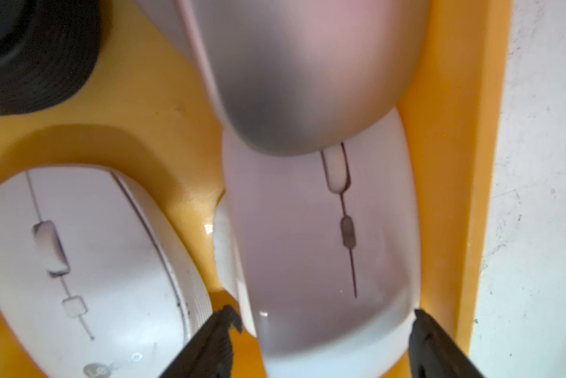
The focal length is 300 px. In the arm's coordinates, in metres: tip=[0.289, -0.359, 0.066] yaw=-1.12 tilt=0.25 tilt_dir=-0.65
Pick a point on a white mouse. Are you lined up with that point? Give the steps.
White mouse: pixel (74, 278)
Going straight down, the gripper lands at: (319, 330)
Offset right in the image ≈ -0.080 m
Offset up in the image ≈ 0.009 m
Image right, in the arm's axes = (cos(yaw), sin(yaw)) = (cos(-1.12), sin(-1.12)) = (0.436, -0.900)
Image up, in the arm's axes = (-sin(yaw), cos(yaw)) = (0.900, 0.436)
Move = offset right × image right + offset up × image up = -0.080 × (0.436, -0.900) + 0.009 × (0.900, 0.436) = (-0.027, 0.076) m
Goal = tip + move = (0.289, -0.359) + (-0.027, 0.076) = (0.262, -0.283) m
Distance to move = √((-0.027)² + 0.076²) = 0.081 m
Lined up (within 0.02 m)? 0.081 ≥ 0.02, so no
